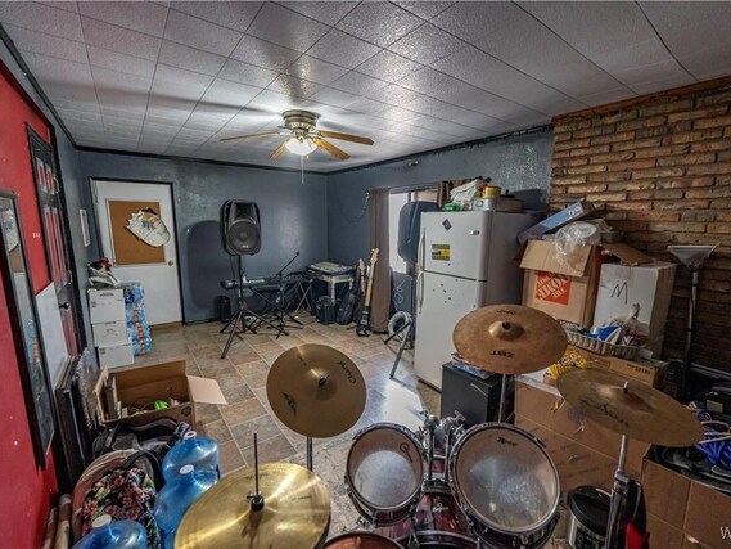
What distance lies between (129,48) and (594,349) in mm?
2846

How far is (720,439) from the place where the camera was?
4.48 feet

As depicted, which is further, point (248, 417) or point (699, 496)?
point (248, 417)

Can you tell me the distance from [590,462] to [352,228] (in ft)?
14.1

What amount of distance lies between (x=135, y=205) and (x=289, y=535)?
4.86 metres

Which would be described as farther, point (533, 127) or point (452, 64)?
point (533, 127)

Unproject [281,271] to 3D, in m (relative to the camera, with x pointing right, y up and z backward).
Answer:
(-1.30, 0.04, -5.27)

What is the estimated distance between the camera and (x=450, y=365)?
2470 mm

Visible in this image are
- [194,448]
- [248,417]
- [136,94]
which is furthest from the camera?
[248,417]

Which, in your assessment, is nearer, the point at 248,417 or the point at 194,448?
the point at 194,448

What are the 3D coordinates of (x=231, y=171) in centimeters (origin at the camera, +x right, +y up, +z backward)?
(-197, 152, -499)

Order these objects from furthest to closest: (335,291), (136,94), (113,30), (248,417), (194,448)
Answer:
(335,291), (248,417), (136,94), (194,448), (113,30)

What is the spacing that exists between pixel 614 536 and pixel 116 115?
4.07 metres

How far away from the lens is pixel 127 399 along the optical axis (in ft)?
7.97

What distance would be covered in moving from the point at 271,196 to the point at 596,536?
17.3 ft

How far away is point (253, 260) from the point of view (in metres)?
5.29

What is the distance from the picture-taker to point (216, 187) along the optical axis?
4.93m

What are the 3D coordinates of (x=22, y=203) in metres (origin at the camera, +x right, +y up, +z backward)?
(-1.63, 0.34, -1.65)

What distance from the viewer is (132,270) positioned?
455 centimetres

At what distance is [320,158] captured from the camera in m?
4.39

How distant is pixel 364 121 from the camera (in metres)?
2.72

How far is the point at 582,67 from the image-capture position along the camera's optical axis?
1.68m

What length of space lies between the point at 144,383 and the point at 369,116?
8.55 feet
